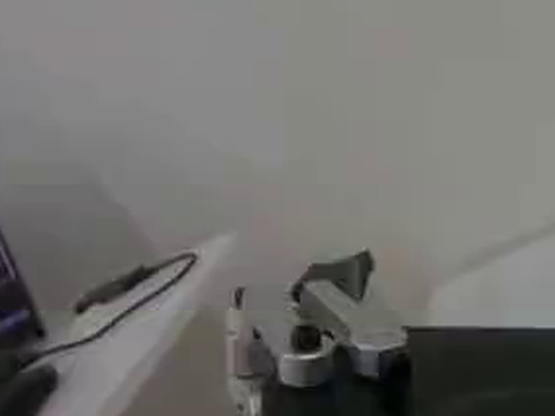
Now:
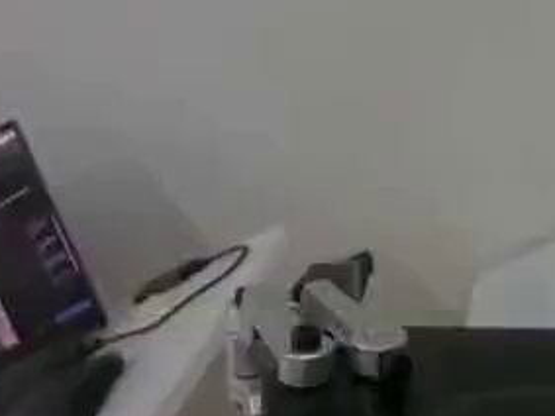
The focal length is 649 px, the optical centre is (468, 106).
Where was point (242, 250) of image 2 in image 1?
[190, 258]
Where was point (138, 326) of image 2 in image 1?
[76, 338]
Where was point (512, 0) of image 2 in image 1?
[474, 6]
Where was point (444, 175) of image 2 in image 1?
[402, 183]
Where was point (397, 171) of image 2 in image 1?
[354, 178]
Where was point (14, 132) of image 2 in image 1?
out of view
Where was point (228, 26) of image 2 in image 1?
[181, 26]
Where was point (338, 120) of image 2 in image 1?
[294, 125]
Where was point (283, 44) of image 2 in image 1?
[238, 46]
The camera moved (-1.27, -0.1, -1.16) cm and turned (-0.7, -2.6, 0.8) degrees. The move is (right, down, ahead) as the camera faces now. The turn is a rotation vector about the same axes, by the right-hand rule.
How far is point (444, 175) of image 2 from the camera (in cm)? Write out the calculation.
In image 1: (402, 183)
Lens distortion: small
Without the rotation = (402, 183) rotated by (0.7, 2.6, -0.8) degrees = (433, 175)
Parallax in x = 433 - 444 = -11 px
Pixels from centre = 433 - 468 = -35 px
Depth = (focal length × move right - pixels from centre × move ahead) / parallax = (649 × (-1.27) - (-35) × (-1.16)) / (-11) = (-824.23 - 40.6) / (-11) = -864.83 / (-11) = 78.6 cm
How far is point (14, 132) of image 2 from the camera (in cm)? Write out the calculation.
In image 1: out of view, so can't triangulate
Estimated depth ≈ 71.3 cm
